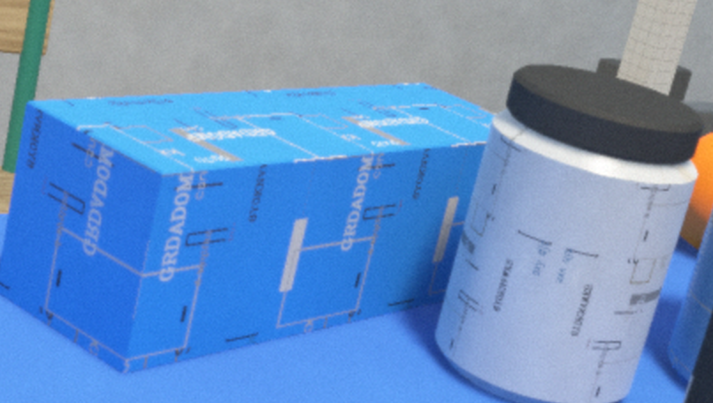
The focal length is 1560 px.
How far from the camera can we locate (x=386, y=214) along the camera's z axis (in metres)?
0.59

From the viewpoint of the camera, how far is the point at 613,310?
0.55m

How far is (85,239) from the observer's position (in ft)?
1.69

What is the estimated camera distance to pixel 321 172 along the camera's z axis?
550 millimetres

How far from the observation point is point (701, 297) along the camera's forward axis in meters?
0.60

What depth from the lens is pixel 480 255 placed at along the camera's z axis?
1.830 ft

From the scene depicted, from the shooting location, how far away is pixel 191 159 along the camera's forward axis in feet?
1.67

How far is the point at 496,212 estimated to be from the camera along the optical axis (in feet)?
1.81

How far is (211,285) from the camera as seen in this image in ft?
1.73
